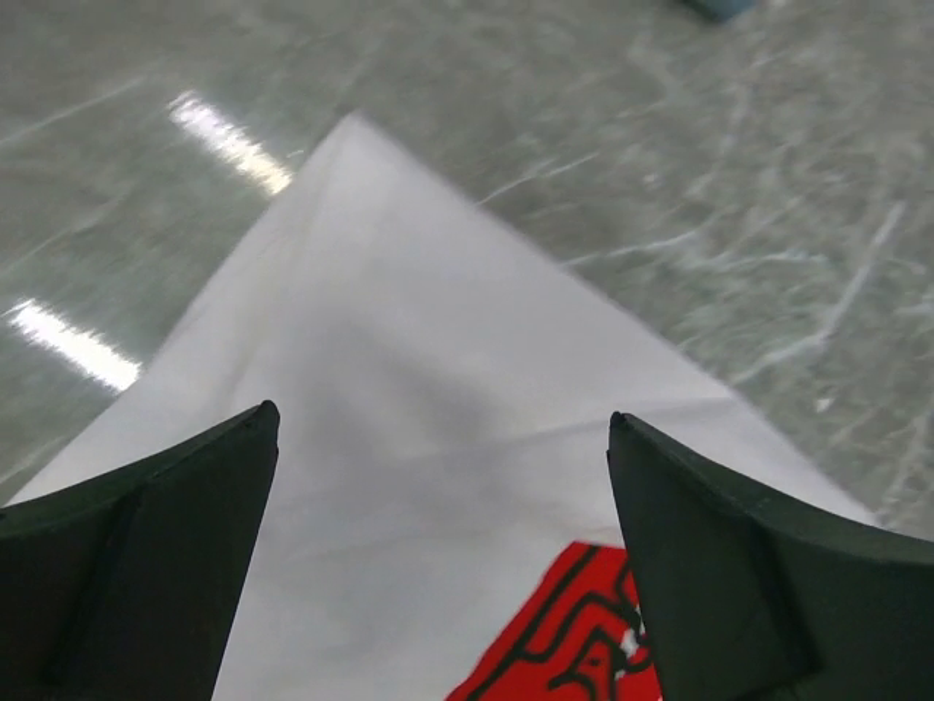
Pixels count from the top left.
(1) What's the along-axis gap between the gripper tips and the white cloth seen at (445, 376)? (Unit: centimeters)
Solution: 7.9 centimeters.
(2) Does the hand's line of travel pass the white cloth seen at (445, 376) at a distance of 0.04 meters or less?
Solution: No.
